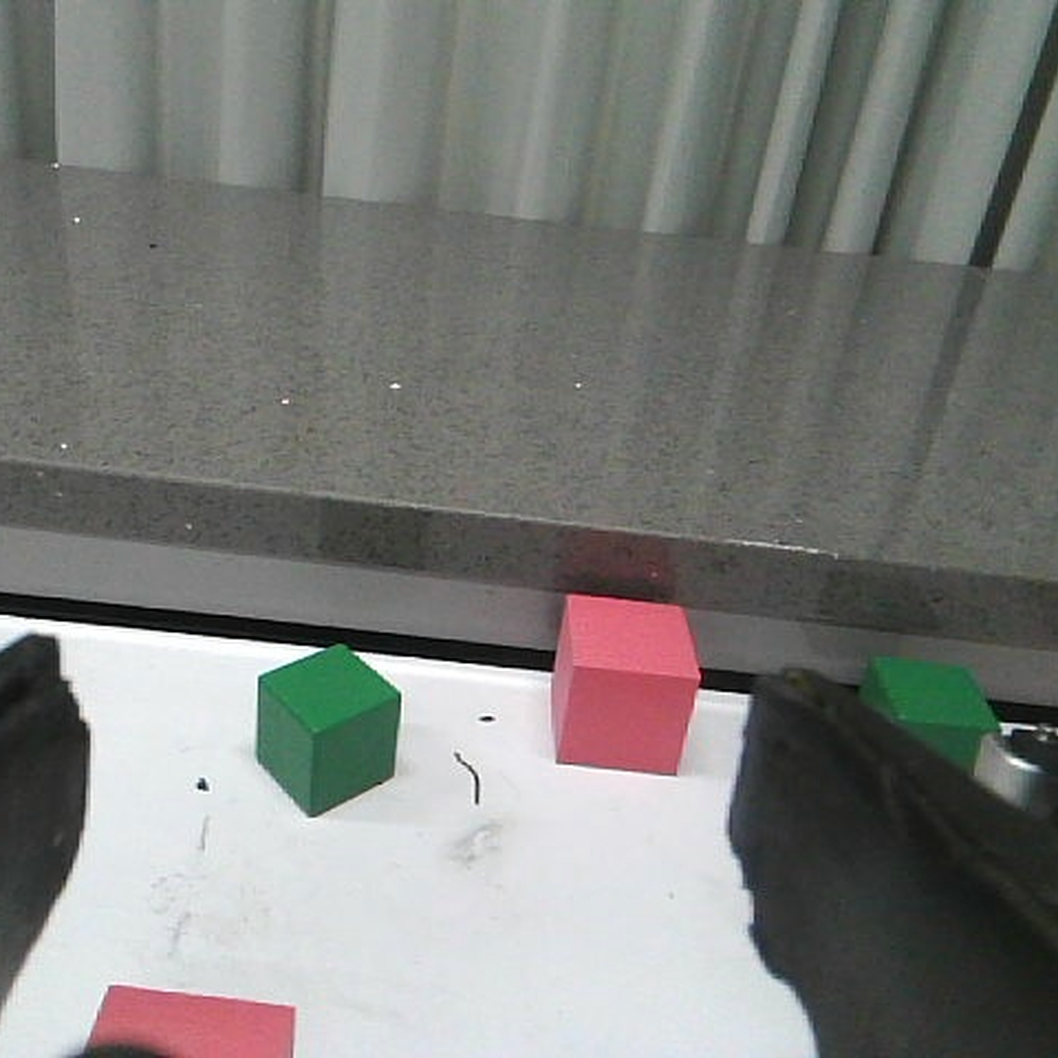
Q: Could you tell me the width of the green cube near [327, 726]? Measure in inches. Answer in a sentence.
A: The green cube near [327, 726] is roughly 3.0 inches across.
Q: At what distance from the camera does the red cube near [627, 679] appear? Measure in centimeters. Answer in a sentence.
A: From where the picture was taken, the red cube near [627, 679] is about 50.4 centimeters away.
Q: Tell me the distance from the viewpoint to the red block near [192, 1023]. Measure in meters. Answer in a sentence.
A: The red block near [192, 1023] appears at a camera distance of 0.326 meters.
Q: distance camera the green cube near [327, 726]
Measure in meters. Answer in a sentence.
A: The distance from the camera to the green cube near [327, 726] is 0.467 meters.
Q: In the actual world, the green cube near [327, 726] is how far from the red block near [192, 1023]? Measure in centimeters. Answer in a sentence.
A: The estimated distance from the red block near [192, 1023] to the green cube near [327, 726] is 15.4 centimeters.
